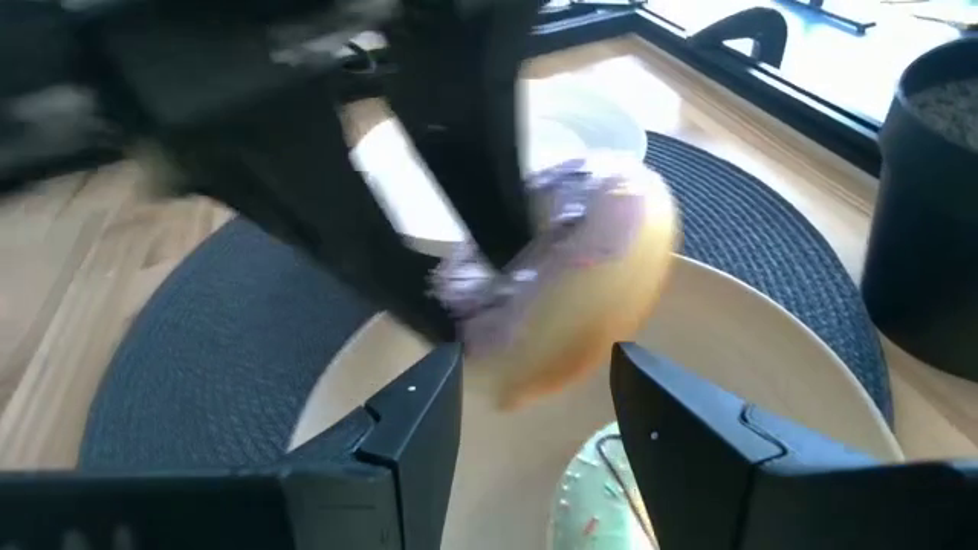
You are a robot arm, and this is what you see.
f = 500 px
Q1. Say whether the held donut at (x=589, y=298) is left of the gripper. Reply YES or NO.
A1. NO.

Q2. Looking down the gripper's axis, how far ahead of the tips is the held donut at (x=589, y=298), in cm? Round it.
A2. Roughly 1 cm.

